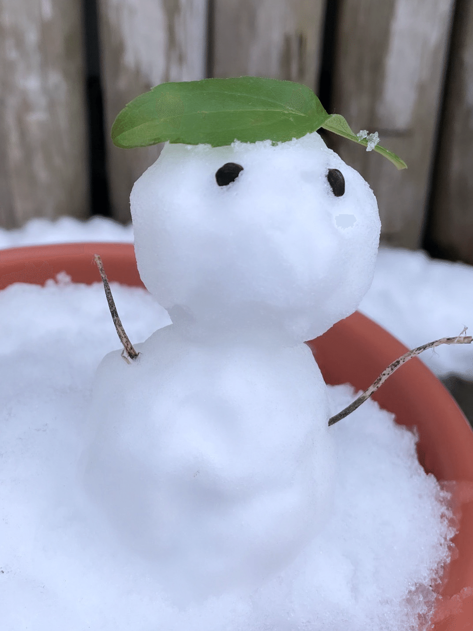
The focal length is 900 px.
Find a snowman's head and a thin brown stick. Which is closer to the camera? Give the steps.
Snowman's head: pixel (255, 236), depth ≈ 24.1 cm
Thin brown stick: pixel (114, 315), depth ≈ 28.5 cm
Comparison: 24.1 < 28.5
Closer: snowman's head
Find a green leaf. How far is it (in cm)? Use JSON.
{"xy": [227, 115], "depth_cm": 24.6}
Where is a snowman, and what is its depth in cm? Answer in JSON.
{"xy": [231, 361], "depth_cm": 26.9}
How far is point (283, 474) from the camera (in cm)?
27.1
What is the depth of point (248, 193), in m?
0.243
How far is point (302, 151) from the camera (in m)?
0.252
